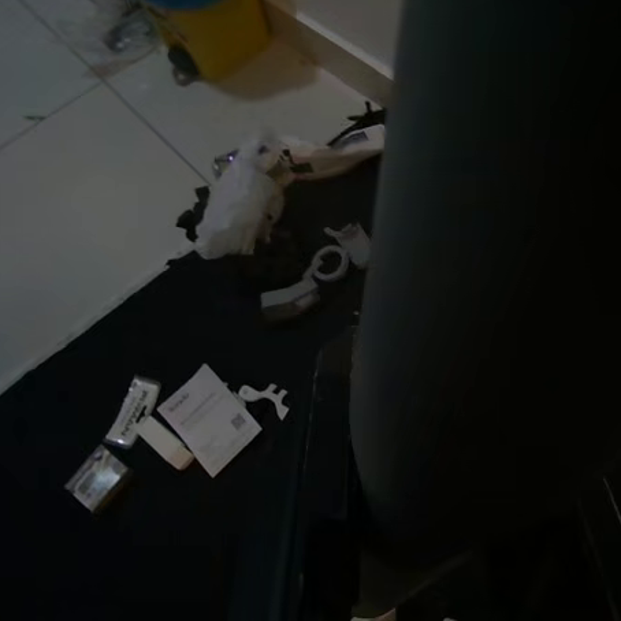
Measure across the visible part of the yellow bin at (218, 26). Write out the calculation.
Physical span ≈ 16.1 cm
Endpoints: (169, 47), (261, 8)
Span in pixels = √((261 - 169)² + (47 - 8)²) = 100 px
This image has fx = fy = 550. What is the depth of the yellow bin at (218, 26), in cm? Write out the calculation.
Distance = focal length · physical span / span in pixels = 550 · 16.1 / 100 = 88.5 cm
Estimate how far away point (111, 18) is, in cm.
93.9
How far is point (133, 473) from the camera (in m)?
0.592
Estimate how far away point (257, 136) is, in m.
0.678
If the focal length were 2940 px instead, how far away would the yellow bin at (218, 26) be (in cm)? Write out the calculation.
Distance = focal length · physical span / span in pixels = 2940 · 16.1 / 100 = 473.3 cm
